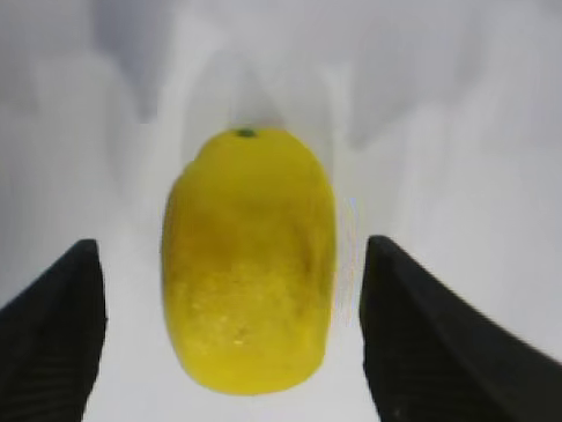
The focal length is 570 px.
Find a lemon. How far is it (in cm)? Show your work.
Pixel: (248, 234)
Edges: (248, 128), (248, 393)
Span in pixels = 393 - 128 = 265 px
Actual span ≈ 6.8 cm
Depth = focal length · actual span / span in pixels = 570 · 6.8 / 265 = 14.6 cm
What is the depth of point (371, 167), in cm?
16.5
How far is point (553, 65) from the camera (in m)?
0.152
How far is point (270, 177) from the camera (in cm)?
14.1
